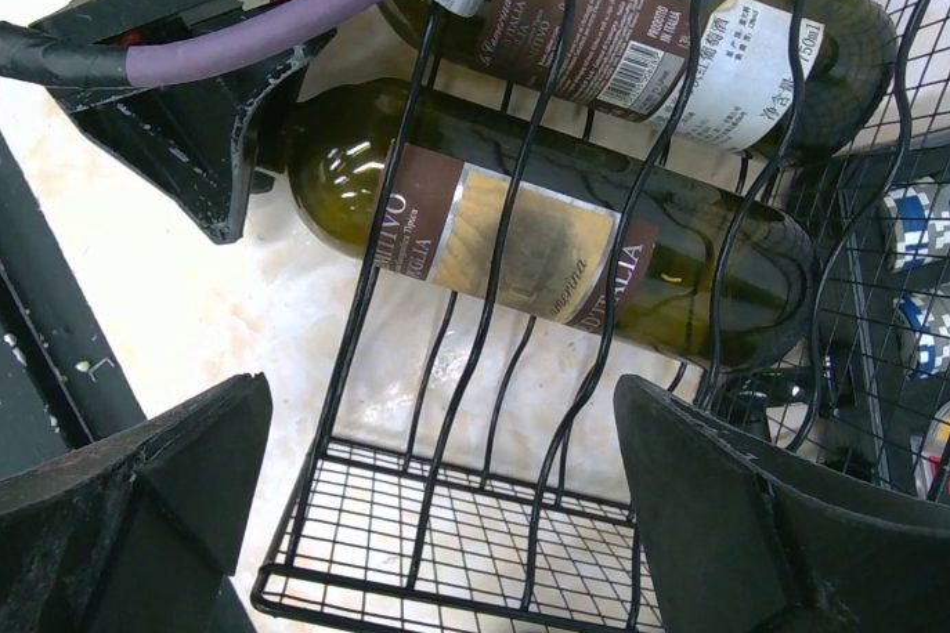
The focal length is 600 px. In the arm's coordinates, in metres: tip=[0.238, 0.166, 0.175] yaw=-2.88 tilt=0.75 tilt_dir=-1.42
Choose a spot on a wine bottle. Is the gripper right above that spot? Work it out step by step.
Wine bottle: pixel (328, 145)
Spot straight below the gripper: (411, 307)
Error right in the picture ≈ -0.034 m
Error up in the picture ≈ 0.071 m
Picture right, in the arm's axes = (cos(yaw), sin(yaw)) = (cos(-2.88), sin(-2.88)) = (-0.966, -0.259)
Picture up, in the arm's axes = (-sin(yaw), cos(yaw)) = (0.259, -0.966)
Move = error right · picture right + error up · picture up = -0.034 · (-0.966, -0.259) + 0.071 · (0.259, -0.966) = (0.051, -0.060) m
Goal = tip + move = (0.238, 0.166) + (0.051, -0.060) = (0.289, 0.106) m
Distance to move = √(0.051² + (-0.060)²) = 0.079 m
Lined up (within 0.02 m)? 0.079 ≥ 0.02, so no
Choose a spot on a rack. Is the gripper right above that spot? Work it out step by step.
Rack: pixel (498, 570)
Spot straight below the gripper: (411, 307)
Error right in the picture ≈ 0.048 m
Error up in the picture ≈ -0.150 m
Picture right, in the arm's axes = (cos(yaw), sin(yaw)) = (cos(-2.88), sin(-2.88)) = (-0.966, -0.259)
Picture up, in the arm's axes = (-sin(yaw), cos(yaw)) = (0.259, -0.966)
Move = error right · picture right + error up · picture up = 0.048 · (-0.966, -0.259) + (-0.150) · (0.259, -0.966) = (-0.085, 0.132) m
Goal = tip + move = (0.238, 0.166) + (-0.085, 0.132) = (0.153, 0.298) m
Distance to move = √((-0.085)² + 0.132²) = 0.157 m
Lined up (within 0.02 m)? 0.157 ≥ 0.02, so no
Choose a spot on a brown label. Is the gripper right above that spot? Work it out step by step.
Brown label: pixel (629, 39)
Spot straight below the gripper: (411, 307)
Error right in the picture ≈ 0.078 m
Error up in the picture ≈ 0.111 m
Picture right, in the arm's axes = (cos(yaw), sin(yaw)) = (cos(-2.88), sin(-2.88)) = (-0.966, -0.259)
Picture up, in the arm's axes = (-sin(yaw), cos(yaw)) = (0.259, -0.966)
Move = error right · picture right + error up · picture up = 0.078 · (-0.966, -0.259) + 0.111 · (0.259, -0.966) = (-0.047, -0.127) m
Goal = tip + move = (0.238, 0.166) + (-0.047, -0.127) = (0.191, 0.039) m
Distance to move = √((-0.047)² + (-0.127)²) = 0.135 m
Lined up (within 0.02 m)? 0.135 ≥ 0.02, so no
